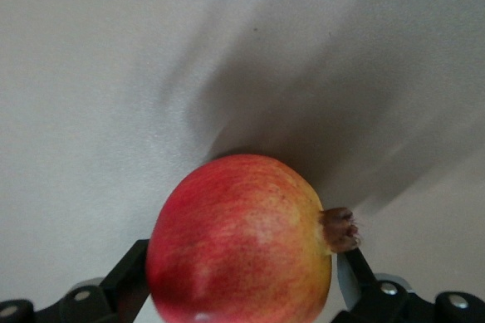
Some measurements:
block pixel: Can't see any block
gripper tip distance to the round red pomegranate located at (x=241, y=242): 57 mm
